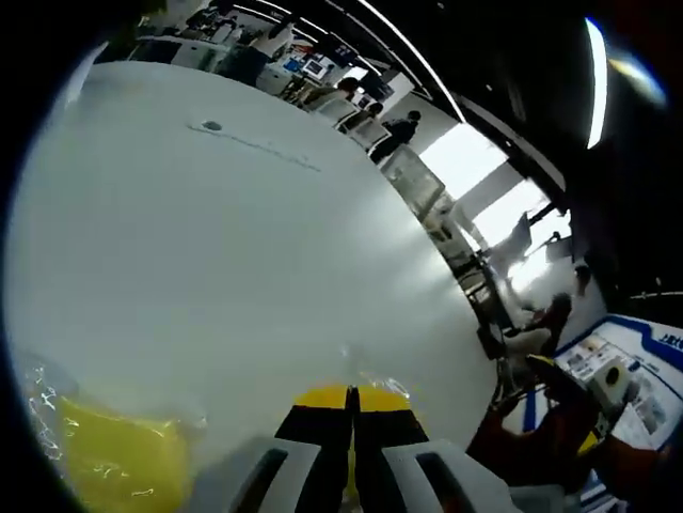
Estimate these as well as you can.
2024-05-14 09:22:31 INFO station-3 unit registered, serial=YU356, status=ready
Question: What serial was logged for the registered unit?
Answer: The logged serial was YU356.

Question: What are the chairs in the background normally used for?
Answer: Chairs are normally used for sitting on.

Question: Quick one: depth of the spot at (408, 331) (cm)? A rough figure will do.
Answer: 30

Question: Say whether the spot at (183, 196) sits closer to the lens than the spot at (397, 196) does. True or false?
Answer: True.

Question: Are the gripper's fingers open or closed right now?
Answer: The gripper looks closed, with its two fingers brought together.

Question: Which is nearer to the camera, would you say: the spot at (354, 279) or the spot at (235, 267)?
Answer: spot at (235, 267)

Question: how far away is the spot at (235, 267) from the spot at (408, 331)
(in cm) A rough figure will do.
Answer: 24

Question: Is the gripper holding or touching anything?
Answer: The fingertips are at a yellow item that seems to be in clear plastic, but it's hard to tell whether they are gripping it.

